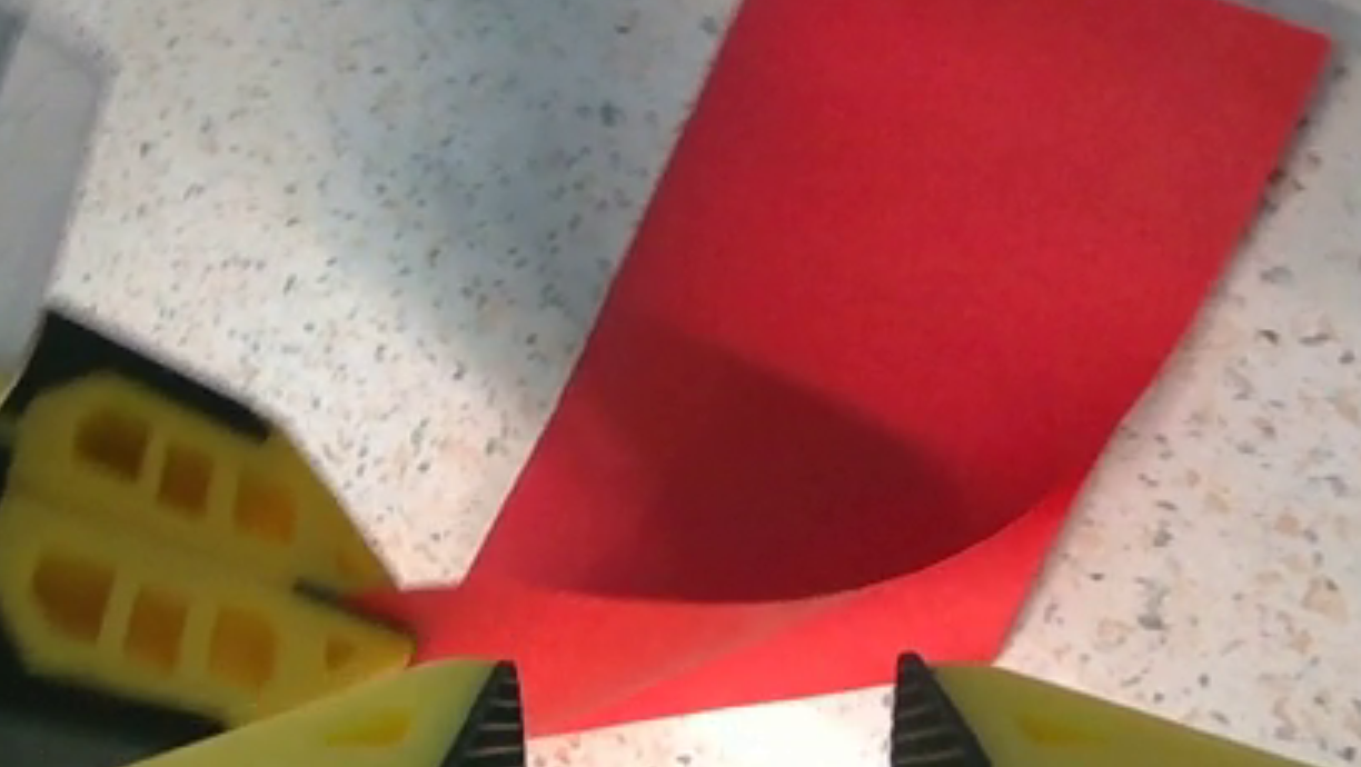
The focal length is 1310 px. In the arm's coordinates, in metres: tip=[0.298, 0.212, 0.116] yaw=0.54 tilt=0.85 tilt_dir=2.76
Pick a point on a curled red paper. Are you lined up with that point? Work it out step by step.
Curled red paper: pixel (949, 228)
Where the gripper would land if lowered vertically: (1149, 599)
Error right in the image ~ -0.026 m
Error up in the image ~ 0.055 m
Image right, in the arm's axes = (cos(yaw), sin(yaw)) = (cos(0.54), sin(0.54)) = (0.858, 0.514)
Image up, in the arm's axes = (-sin(yaw), cos(yaw)) = (-0.514, 0.858)
Move = error right * image right + error up * image up = -0.026 * (0.858, 0.514) + 0.055 * (-0.514, 0.858) = (-0.051, 0.034) m
Goal = tip + move = (0.298, 0.212) + (-0.051, 0.034) = (0.247, 0.246) m
Length of the move = sqrt((-0.051)**2 + 0.034**2) = 0.061 m
Lined up (within 0.02 m)? 0.061 >= 0.02, so no
